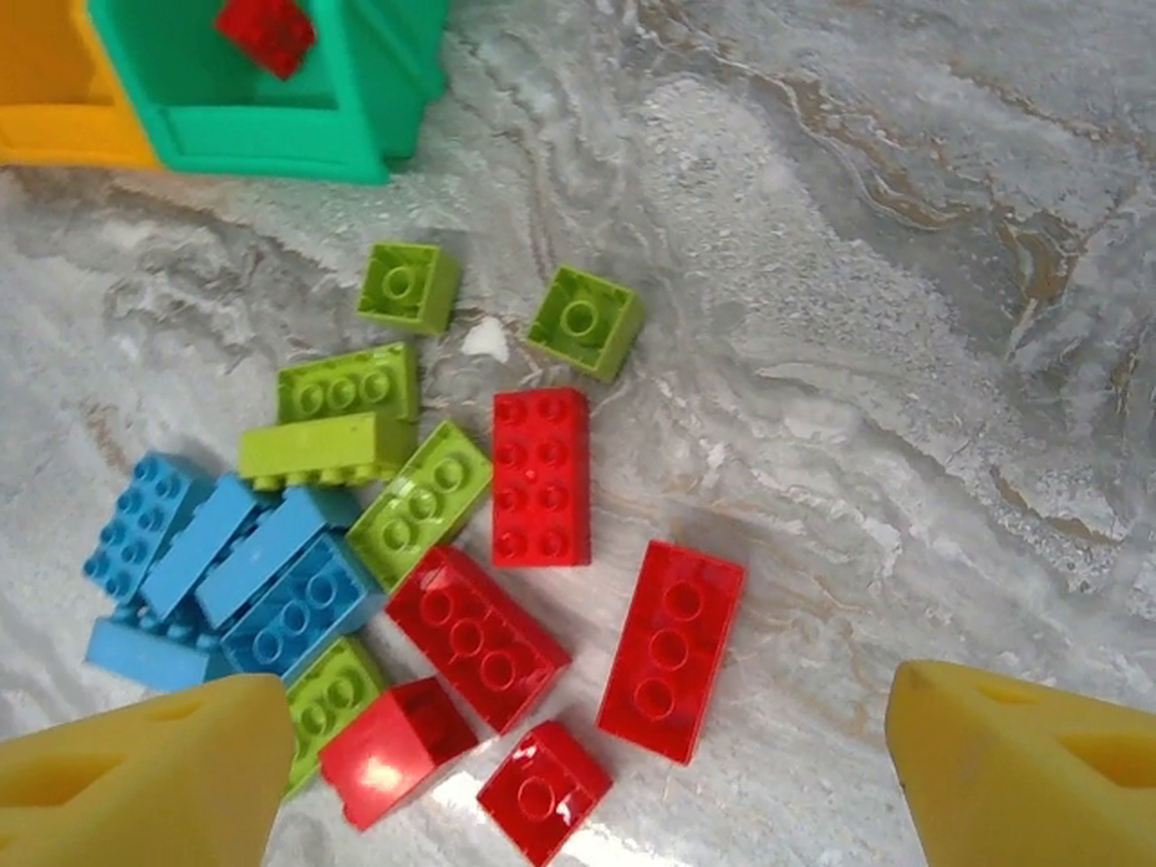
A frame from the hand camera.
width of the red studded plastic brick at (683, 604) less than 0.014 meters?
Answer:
No
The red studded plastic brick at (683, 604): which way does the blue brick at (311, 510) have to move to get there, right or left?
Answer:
Right
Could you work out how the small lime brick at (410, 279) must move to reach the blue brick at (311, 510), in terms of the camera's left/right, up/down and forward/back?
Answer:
0.032 meters left, 0.092 meters down, 0.022 meters back
